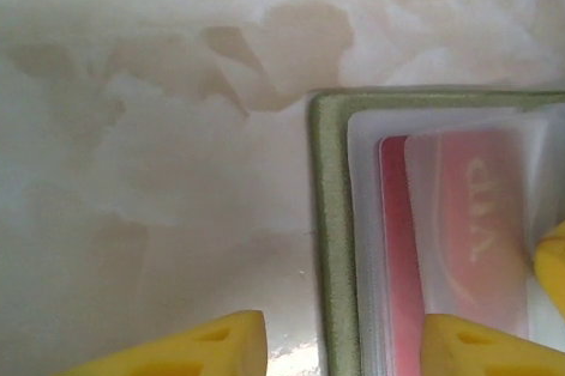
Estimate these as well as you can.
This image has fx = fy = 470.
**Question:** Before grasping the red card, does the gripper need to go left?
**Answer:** no

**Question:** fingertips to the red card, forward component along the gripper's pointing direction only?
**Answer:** roughly 1.5 in

